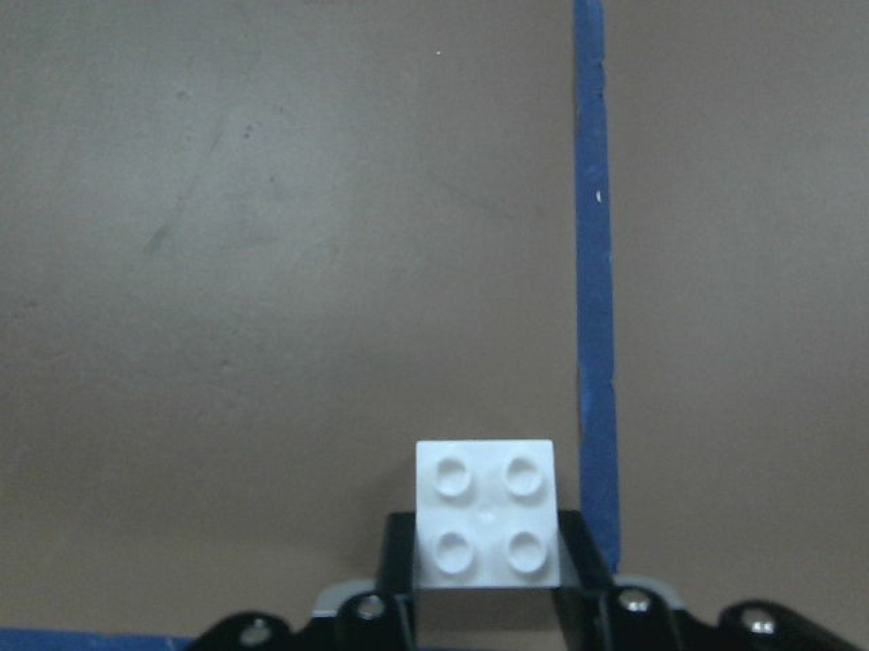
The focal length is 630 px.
(1) how wide would u say the white block at (486, 511) is
Solution: Roughly 0.032 m.
(2) What's the z-distance of the white block at (486, 511) from the camera?
Solution: Roughly 0.144 m.
